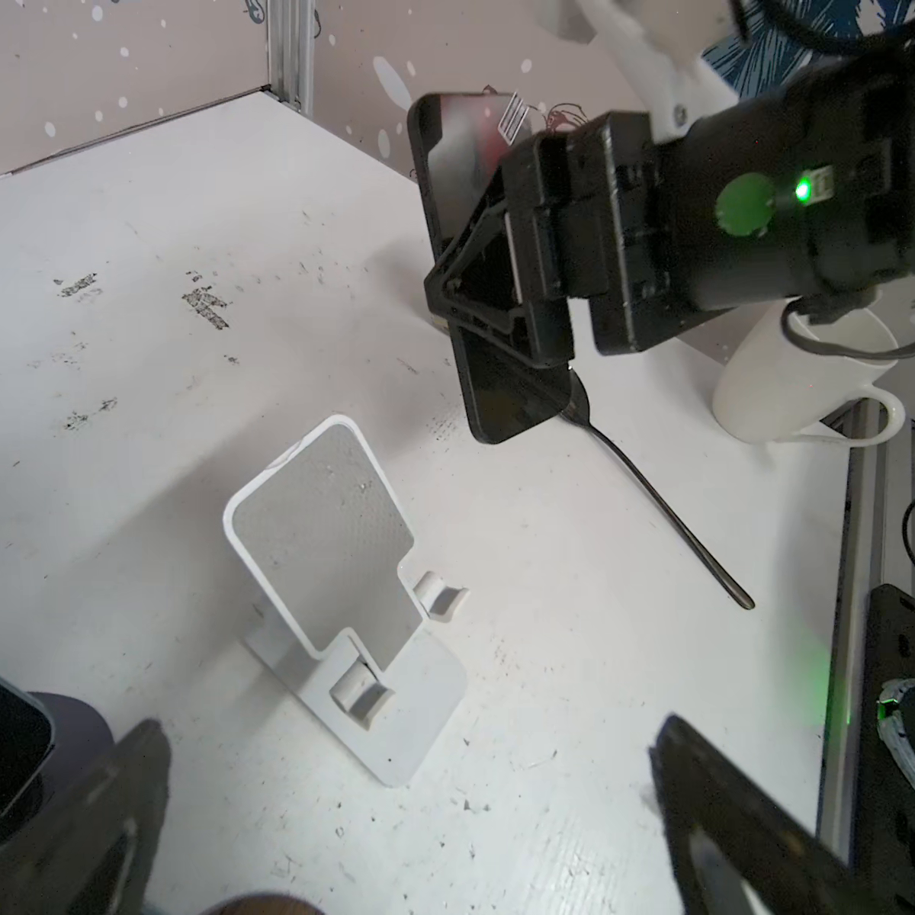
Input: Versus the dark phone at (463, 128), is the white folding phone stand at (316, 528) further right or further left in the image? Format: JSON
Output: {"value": "left"}
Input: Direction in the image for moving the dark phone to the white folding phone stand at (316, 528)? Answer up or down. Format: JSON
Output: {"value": "down"}
